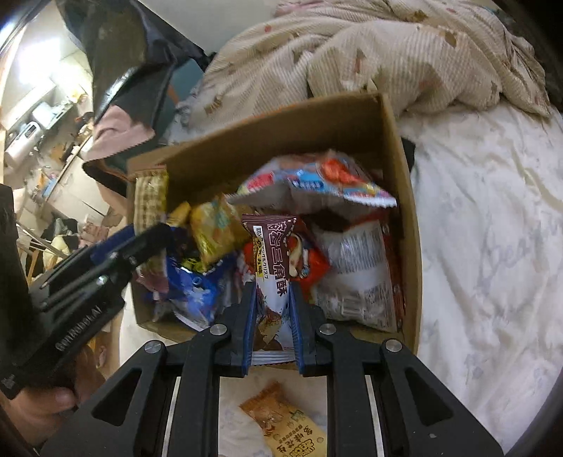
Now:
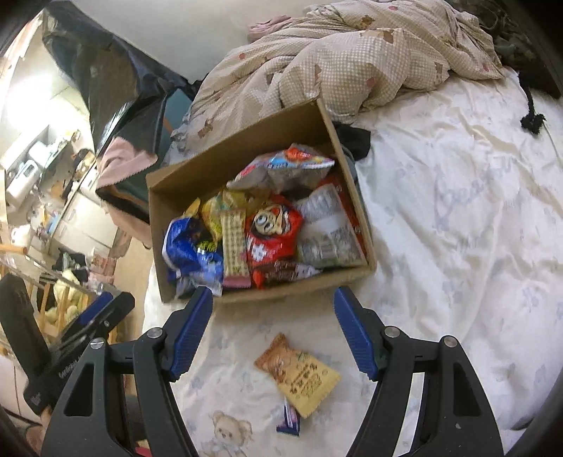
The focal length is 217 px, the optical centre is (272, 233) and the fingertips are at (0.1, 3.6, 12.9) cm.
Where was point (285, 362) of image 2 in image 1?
[275, 418]
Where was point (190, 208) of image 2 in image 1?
[176, 212]
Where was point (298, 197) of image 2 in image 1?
[325, 226]
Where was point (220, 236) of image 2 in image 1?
[211, 259]
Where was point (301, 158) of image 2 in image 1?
[345, 181]
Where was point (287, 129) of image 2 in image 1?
[328, 128]
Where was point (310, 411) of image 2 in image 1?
out of view
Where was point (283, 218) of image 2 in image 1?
[301, 257]
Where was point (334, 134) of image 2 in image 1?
[405, 156]
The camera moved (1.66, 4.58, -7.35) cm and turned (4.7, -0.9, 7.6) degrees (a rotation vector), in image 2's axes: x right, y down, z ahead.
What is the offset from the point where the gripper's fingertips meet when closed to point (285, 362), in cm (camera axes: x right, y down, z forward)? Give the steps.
Match in image 1: (275, 418)
Lens distortion: too large to triangulate
Estimated depth ~ 21.4 cm
Right of the camera ~ 1.4 cm
Down from the camera ~ 14.6 cm
From the fingertips = (right, down, depth) - fingertips = (1.4, 14.6, 21.4) - (0.1, 3.6, 12.9) = (1.3, 11.0, 8.5) cm
Between the fingers? no
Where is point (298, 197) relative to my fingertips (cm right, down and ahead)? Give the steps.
Match in image 1: (325, 226)
Lens distortion: small
Without the rotation = (325, 226) rotated by (-4.7, 0.9, -7.6) degrees = (328, 237)
Parallax in y = 237 - 197 = 40 px
Pixels from centre = 237 - 233 = 4 px
Depth = (focal length * move down - pixels from centre * move ahead) / parallax = (217 * 4.58 - 4 * (-7.35)) / 40 = (993.86 - (-29.4)) / 40 = 1023.26 / 40 = 25.6 cm
Right of the camera ~ 3.1 cm
Down from the camera ~ -4.4 cm
From the fingertips = (right, down, depth) - fingertips = (3.1, -4.4, 25.6) - (0.1, 3.6, 12.9) = (3.0, -8.0, 12.7) cm
Between the fingers? no
